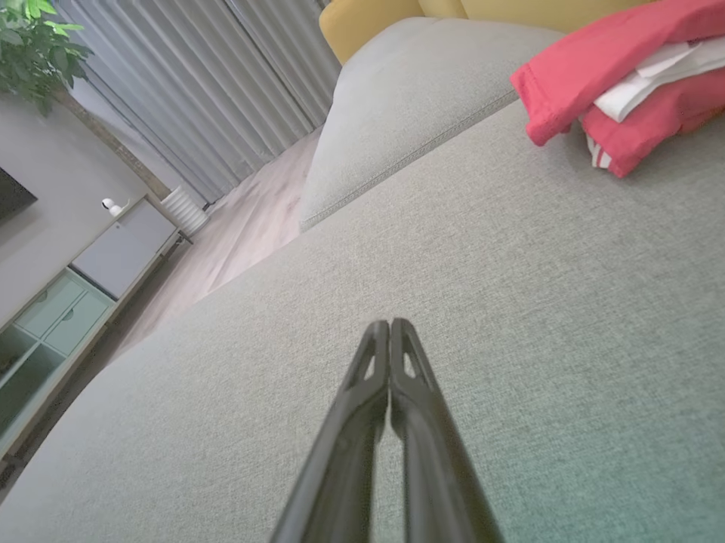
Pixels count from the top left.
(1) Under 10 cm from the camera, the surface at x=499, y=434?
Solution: no
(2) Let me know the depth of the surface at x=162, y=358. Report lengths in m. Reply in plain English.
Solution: From the lens, the surface at x=162, y=358 is about 0.428 m away.
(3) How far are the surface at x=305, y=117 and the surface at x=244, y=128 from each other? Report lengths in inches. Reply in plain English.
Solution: The 3D distance between the surface at x=305, y=117 and the surface at x=244, y=128 comes to 23.5 in.
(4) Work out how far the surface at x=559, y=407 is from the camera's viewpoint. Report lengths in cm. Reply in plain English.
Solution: The surface at x=559, y=407 has a depth from the camera of 14.1 cm.
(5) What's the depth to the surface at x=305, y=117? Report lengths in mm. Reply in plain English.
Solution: The depth of the surface at x=305, y=117 is 3616 mm.
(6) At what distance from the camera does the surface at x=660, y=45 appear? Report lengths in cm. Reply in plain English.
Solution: The depth of the surface at x=660, y=45 is 18.4 cm.
